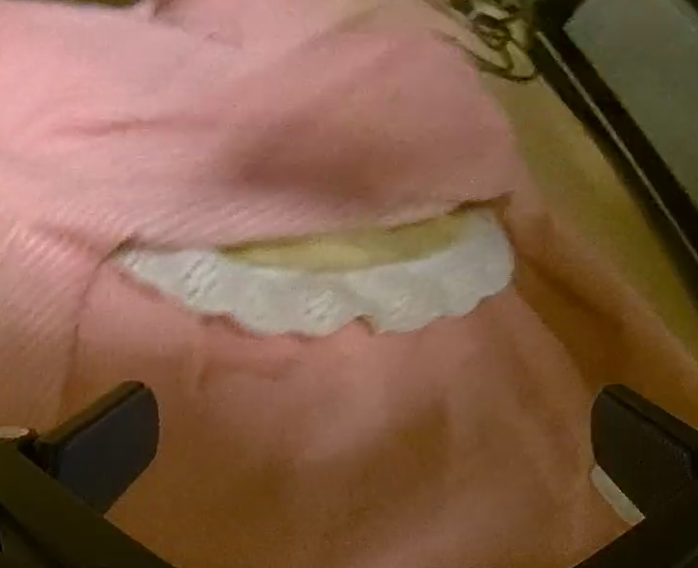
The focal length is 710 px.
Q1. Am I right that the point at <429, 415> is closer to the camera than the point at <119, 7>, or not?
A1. yes

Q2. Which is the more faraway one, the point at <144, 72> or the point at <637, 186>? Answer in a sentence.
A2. The point at <637, 186> lies farther out.

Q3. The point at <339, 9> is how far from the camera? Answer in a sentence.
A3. It's about 45.6 cm away.

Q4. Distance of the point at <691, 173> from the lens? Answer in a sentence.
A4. It's roughly 46.7 cm from the lens.

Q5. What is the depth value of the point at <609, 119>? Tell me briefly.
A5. About 52.2 cm from the camera.

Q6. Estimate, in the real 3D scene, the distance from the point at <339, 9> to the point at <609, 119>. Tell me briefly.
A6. Around 22.9 cm, point to point.

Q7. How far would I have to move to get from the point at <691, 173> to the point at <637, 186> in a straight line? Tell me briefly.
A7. Estimated: 7.0 cm.

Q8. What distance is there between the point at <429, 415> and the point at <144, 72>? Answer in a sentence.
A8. The distance is about 17.3 cm.

